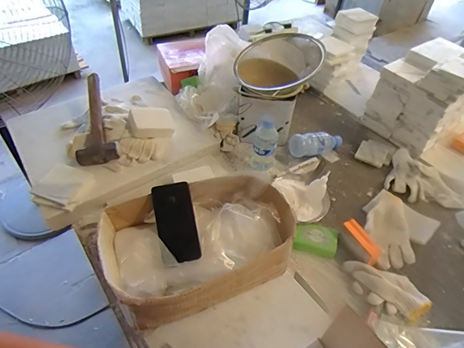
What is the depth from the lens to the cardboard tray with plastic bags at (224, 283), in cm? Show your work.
Edges: (105, 277), (292, 211)
Physical size parallel to the image plane ≈ 41.4 cm
Apparent size = √((292 − 105)² + (277 − 211)²) = 198 px
Focal length ≈ 330 px
Depth = focal length × physical size ÷ apparent size = 330 × 41.4 ÷ 198 = 69.0 cm
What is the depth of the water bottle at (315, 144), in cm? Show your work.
Edges: (288, 146), (342, 141)
Physical size parallel to the image plane ≈ 15.5 cm
Apparent size = √((342 − 288)² + (146 − 141)²) = 54 px
Depth = focal length × physical size ÷ apparent size = 330 × 15.5 ÷ 54 = 94.7 cm
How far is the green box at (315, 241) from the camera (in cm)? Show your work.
Edges: (295, 235), (337, 244)
Physical size parallel to the image plane ≈ 9.7 cm
Apparent size = √((337 − 295)² + (244 − 235)²) = 43 px
Depth = focal length × physical size ÷ apparent size = 330 × 9.7 ÷ 43 = 74.4 cm
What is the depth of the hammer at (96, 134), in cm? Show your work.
Edges: (88, 75), (110, 161)
Physical size parallel to the image plane ≈ 23.2 cm
Apparent size = √((110 − 88)² + (161 − 75)²) = 89 px
Depth = focal length × physical size ÷ apparent size = 330 × 23.2 ÷ 89 = 86.0 cm
